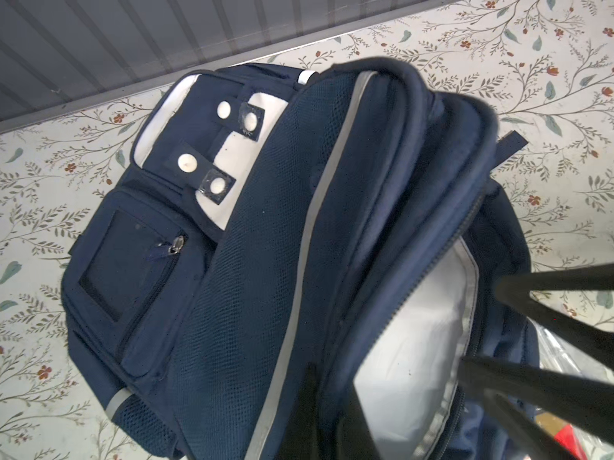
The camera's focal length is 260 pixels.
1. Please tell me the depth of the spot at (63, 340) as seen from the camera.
Around 31.9 cm
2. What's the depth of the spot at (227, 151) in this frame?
Around 26.6 cm
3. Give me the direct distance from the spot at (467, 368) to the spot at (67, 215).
Around 47.4 cm
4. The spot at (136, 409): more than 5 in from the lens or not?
Yes
